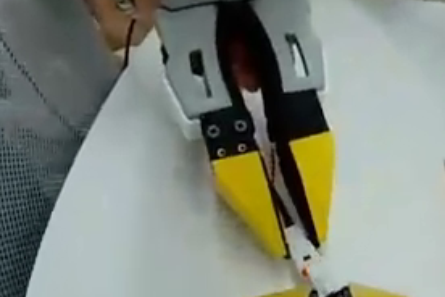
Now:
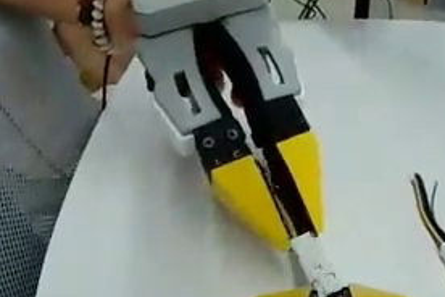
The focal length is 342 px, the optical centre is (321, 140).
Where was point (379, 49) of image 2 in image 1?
[414, 30]
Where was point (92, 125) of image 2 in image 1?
[111, 85]
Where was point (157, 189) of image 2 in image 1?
[176, 153]
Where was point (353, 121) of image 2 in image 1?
[386, 98]
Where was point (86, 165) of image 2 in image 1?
[103, 125]
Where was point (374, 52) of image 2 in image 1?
[408, 31]
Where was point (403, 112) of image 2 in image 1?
[437, 93]
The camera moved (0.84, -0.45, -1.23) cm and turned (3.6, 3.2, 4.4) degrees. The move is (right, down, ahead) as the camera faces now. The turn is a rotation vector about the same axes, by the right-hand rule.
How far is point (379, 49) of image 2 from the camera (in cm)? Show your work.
Same point in image 1: (414, 30)
Lens distortion: too large to triangulate
Depth by eye ≈ 48.3 cm
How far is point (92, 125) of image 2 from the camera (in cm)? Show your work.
Same point in image 1: (111, 85)
Lens distortion: too large to triangulate
Depth by eye ≈ 28.6 cm
